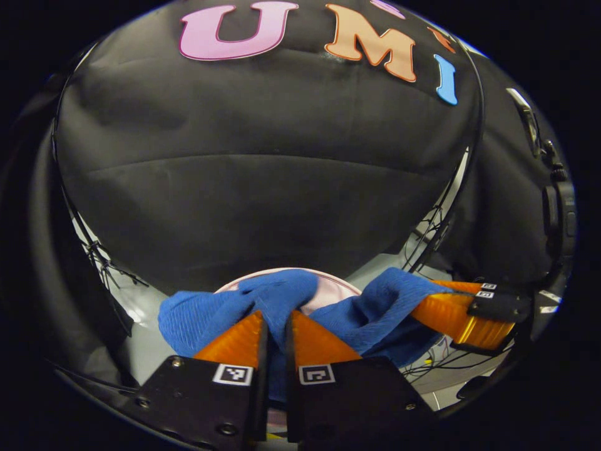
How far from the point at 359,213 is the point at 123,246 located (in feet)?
2.354

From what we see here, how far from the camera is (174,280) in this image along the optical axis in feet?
1.738

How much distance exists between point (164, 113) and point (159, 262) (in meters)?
0.453

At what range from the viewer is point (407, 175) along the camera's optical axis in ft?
1.900

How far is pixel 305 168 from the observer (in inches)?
17.88

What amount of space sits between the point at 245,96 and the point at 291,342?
0.453 m

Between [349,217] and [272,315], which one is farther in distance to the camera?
[349,217]

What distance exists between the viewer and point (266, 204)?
0.479 metres

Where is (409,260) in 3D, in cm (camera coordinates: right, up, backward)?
(71.1, -25.2, -114.7)

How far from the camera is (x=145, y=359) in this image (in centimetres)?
44.1

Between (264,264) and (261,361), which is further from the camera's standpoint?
(264,264)

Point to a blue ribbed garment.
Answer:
(204, 313)

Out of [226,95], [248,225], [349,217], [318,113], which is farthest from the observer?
[349,217]

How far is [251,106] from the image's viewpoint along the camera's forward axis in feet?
1.109

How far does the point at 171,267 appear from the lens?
489 mm

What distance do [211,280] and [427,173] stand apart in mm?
873

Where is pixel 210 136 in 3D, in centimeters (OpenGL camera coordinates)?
(-17.9, 20.9, -34.4)

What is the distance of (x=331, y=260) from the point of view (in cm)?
73.3
